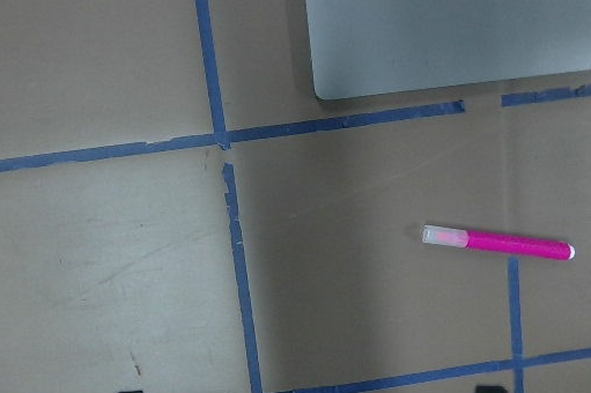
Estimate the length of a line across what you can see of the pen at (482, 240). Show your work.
True span ≈ 13.8 cm
Edge pixels: (421, 233), (574, 252)
Apparent span = √((574 - 421)² + (252 - 233)²) = 154 px
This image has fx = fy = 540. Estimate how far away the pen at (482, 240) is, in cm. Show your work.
Depth = focal length × true span / apparent span = 540 × 13.8 / 154 = 48.4 cm
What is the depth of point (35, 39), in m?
0.428
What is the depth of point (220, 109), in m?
0.443
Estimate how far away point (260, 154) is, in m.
0.451
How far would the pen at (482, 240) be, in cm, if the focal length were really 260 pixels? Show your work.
Depth = focal length × true span / apparent span = 260 × 13.8 / 154 = 23.3 cm
